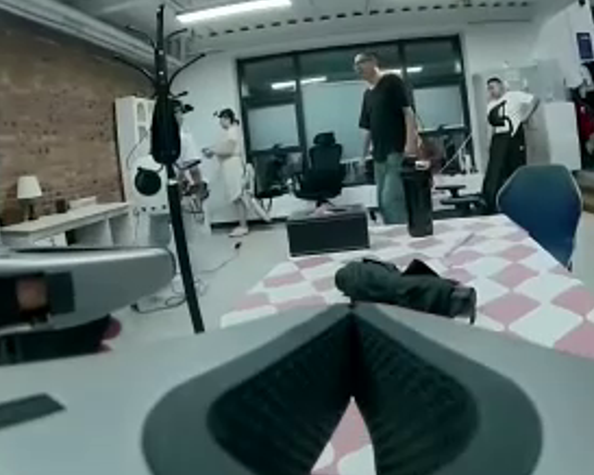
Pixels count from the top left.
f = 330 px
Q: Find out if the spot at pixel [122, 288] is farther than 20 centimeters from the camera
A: Nope
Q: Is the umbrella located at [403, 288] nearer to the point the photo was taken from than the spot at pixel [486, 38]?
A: Yep
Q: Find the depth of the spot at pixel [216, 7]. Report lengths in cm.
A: ~270.8 centimeters
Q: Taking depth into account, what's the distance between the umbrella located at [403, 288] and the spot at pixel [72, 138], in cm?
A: ~386.5 centimeters
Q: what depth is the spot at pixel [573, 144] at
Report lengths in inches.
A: ~128.8 inches
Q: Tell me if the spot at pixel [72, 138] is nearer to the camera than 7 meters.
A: Yep
